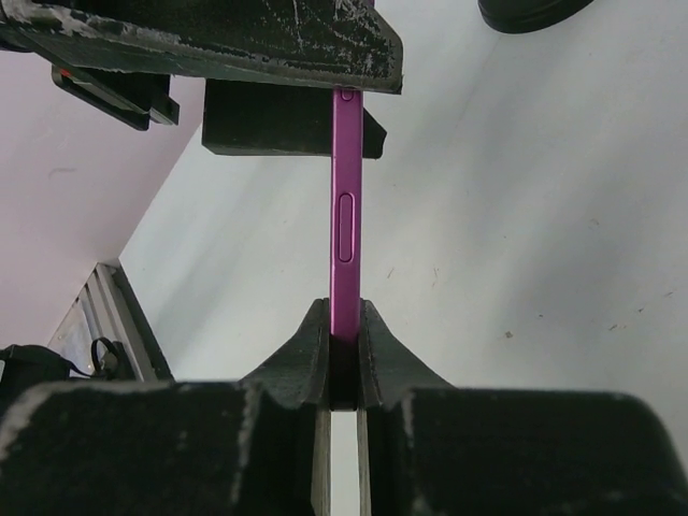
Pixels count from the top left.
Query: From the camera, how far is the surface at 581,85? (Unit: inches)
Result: Its depth is about 11.5in.
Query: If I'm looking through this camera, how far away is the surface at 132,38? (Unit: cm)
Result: About 9.0cm.
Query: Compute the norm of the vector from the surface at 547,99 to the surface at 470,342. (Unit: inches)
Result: Looks like 7.3in.
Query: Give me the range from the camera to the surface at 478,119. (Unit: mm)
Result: It's about 335mm away.
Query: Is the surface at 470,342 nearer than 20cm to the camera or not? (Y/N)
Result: N
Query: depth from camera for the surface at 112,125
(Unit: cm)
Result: Looks like 63.0cm.
